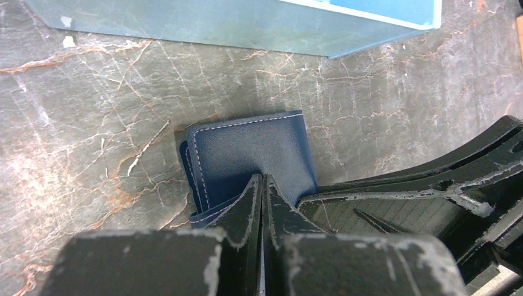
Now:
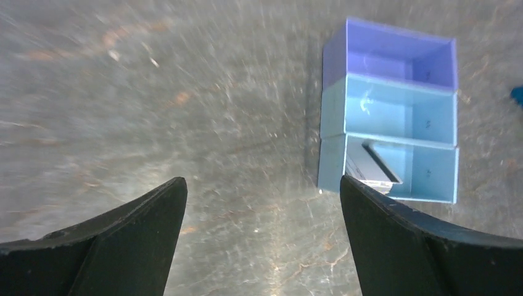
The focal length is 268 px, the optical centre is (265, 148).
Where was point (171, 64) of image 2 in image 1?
out of view
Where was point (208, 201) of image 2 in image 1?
out of view
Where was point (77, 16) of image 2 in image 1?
out of view
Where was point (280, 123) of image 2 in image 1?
out of view
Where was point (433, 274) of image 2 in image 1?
on the gripper
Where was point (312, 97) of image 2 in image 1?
out of view
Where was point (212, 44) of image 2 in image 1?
out of view
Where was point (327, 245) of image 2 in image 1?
[123, 198]
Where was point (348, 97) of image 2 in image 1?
out of view
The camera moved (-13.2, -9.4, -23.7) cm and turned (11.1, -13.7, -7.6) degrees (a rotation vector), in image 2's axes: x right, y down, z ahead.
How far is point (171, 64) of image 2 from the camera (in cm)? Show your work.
Same point in image 1: out of view, so can't triangulate
Estimated depth ~ 34.7 cm
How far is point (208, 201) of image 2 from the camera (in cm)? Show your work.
Same point in image 1: out of view, so can't triangulate
Estimated depth ~ 34.4 cm
